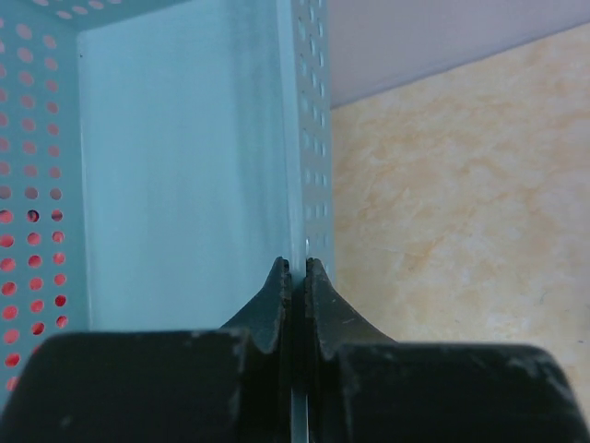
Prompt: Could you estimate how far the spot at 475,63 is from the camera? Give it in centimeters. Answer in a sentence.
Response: Seen from the camera, the spot at 475,63 lies at a depth of 52.5 cm.

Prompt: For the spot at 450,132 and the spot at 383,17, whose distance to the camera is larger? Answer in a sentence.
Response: From the camera's viewpoint, the farther of the spot at 450,132 and the spot at 383,17 is the spot at 450,132.

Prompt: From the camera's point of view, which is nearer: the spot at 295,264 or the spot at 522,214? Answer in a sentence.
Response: From the camera's viewpoint, the closer of the spot at 295,264 and the spot at 522,214 is the spot at 295,264.

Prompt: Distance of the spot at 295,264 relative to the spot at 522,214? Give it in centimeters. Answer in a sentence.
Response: Measured point to point, the spot at 522,214 and the spot at 295,264 are 43.0 cm apart.

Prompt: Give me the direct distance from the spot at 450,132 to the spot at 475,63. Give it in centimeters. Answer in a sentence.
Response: distance from the spot at 450,132 to the spot at 475,63 is roughly 11.9 cm

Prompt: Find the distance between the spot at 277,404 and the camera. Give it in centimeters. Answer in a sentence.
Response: The photo places the spot at 277,404 at a depth of 6.3 cm.

